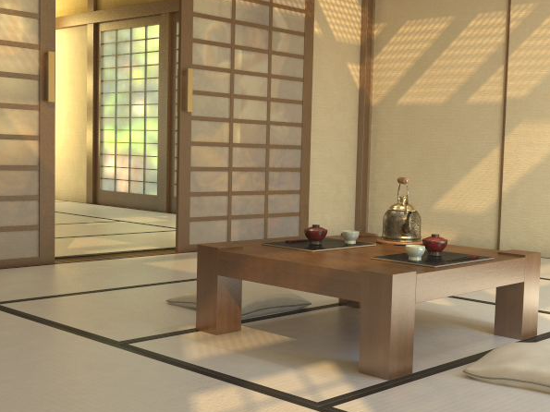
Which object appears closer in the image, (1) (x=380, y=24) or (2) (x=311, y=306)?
(2) (x=311, y=306)

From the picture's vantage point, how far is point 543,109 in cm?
604

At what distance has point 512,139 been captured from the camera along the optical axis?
20.5 ft

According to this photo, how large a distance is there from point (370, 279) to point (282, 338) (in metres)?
0.67

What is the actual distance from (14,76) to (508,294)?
319 cm

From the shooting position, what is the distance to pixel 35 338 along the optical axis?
10.5ft

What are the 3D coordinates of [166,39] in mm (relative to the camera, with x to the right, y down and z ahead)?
(-1192, -1853, 9281)

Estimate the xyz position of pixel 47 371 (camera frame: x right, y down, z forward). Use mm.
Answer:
(-733, 538, 2725)

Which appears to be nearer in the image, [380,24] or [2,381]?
[2,381]

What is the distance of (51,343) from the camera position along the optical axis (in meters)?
3.12

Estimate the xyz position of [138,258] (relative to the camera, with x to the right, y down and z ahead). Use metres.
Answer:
(-0.90, 0.35, 5.50)

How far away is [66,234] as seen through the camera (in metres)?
6.88

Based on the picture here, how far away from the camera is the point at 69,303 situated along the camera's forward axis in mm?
3896

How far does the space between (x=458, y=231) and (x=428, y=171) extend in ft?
1.91

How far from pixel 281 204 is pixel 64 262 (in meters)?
1.92

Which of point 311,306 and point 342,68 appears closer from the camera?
point 311,306

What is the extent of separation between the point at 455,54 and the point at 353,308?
343cm

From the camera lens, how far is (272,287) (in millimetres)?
3938

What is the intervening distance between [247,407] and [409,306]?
26.6 inches

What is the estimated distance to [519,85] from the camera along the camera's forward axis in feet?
20.3

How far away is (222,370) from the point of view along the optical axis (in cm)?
275

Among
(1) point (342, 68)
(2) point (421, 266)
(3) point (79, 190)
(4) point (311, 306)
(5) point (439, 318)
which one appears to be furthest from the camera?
(3) point (79, 190)

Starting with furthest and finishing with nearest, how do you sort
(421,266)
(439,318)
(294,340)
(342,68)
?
(342,68), (439,318), (294,340), (421,266)
